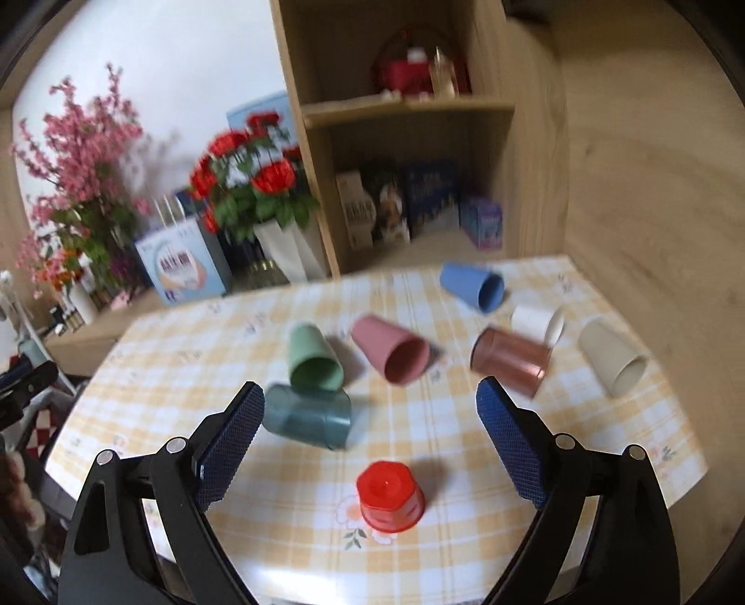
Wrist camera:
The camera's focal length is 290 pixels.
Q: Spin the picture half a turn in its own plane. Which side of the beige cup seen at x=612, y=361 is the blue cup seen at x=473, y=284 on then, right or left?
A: right
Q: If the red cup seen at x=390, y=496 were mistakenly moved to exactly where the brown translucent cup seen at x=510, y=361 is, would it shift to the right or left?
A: right
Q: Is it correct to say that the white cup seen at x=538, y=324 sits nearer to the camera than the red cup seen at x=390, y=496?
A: no
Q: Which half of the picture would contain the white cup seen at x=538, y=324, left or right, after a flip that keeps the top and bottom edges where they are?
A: left
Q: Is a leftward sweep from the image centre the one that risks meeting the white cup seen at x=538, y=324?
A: no
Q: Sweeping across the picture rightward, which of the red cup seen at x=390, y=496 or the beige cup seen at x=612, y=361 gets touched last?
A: the beige cup
